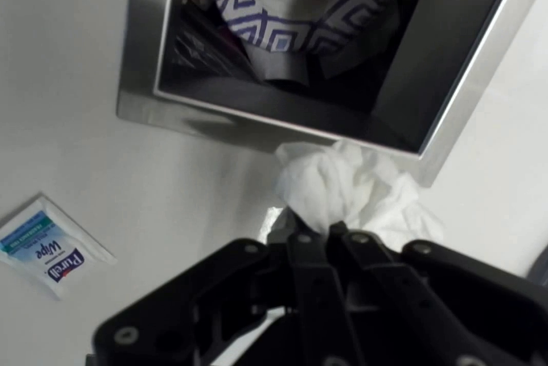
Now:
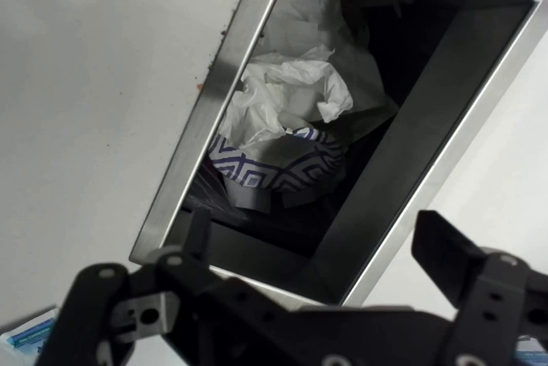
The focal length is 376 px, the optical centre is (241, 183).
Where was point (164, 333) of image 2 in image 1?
on the gripper
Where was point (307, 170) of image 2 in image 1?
[348, 16]
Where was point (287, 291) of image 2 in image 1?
[346, 137]
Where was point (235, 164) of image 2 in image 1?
[256, 24]
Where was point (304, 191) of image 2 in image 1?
[347, 48]
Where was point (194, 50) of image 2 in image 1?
out of view
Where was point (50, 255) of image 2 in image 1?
[11, 122]
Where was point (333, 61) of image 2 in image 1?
out of view
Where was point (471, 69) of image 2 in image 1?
out of view
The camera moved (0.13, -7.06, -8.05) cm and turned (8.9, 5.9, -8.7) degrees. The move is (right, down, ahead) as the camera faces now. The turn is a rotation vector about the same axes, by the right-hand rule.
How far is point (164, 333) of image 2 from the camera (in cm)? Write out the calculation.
In image 1: it moves with the camera, so can't triangulate
Depth ≈ 11.6 cm
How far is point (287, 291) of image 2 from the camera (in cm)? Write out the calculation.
In image 1: (346, 137)
Lens distortion: small
Corrected for the turn = (346, 137) rotated by (-8.9, -5.9, 8.7) degrees = (306, 209)
Parallax in y = 209 - 291 = -82 px
Pixels from centre = 209 - 183 = 26 px
Depth = (focal length * move down - pixels from centre * move ahead) / parallax = (376 * (-7.06) - 26 * (-8.05)) / (-82) = (-2654.56 - (-209.3)) / (-82) = -2445.26 / (-82) = 29.8 cm
